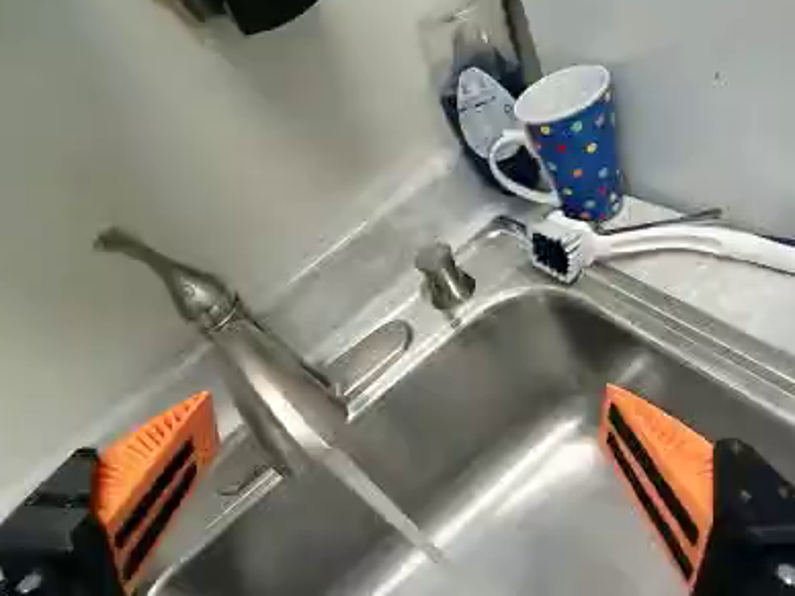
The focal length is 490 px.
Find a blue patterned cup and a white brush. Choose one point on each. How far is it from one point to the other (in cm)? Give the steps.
Blue patterned cup: at (564, 109), depth ≈ 45.1 cm
White brush: at (564, 246), depth ≈ 45.3 cm
Difference in the image plane ≈ 12.6 cm
Depth difference = 45.3 - 45.1 = 0.2 cm
Straight-line distance = √(difference in the image plane² + depth difference²) = √(12.6² + 0.2²) = 12.6 cm
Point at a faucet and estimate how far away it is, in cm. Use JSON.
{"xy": [291, 410], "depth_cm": 26.5}
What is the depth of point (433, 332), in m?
0.52
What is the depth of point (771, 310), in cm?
37.4
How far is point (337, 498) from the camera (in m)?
0.52
